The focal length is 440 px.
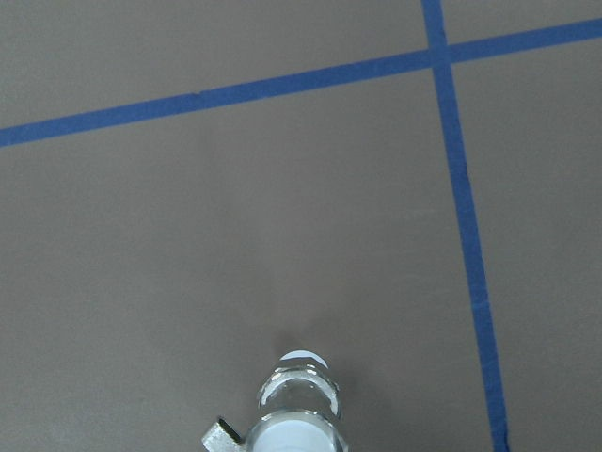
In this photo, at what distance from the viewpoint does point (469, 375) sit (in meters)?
0.246

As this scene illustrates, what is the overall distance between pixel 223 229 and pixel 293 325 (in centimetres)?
6.7

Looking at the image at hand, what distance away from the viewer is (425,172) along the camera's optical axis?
9.47 inches

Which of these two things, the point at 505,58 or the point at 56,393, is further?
the point at 56,393

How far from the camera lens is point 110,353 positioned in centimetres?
25.3

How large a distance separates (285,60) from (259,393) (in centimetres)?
18.7

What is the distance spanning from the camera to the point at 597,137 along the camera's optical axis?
0.236m

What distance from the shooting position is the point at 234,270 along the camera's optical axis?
248 millimetres

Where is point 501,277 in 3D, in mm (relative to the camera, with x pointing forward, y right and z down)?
(243, 111, 27)

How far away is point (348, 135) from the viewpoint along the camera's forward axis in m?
0.241

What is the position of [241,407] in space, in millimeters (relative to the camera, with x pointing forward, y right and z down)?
(252, -35, 104)

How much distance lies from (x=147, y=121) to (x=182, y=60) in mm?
39

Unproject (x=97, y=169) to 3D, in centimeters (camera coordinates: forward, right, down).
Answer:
(24.7, -11.5, -3.3)

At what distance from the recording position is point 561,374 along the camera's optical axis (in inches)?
9.63

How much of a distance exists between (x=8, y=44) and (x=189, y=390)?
0.725ft

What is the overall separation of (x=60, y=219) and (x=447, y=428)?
25.1cm

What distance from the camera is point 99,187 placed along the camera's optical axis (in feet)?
0.811

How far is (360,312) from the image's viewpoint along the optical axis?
0.246 m

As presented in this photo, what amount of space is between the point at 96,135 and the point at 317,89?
126mm
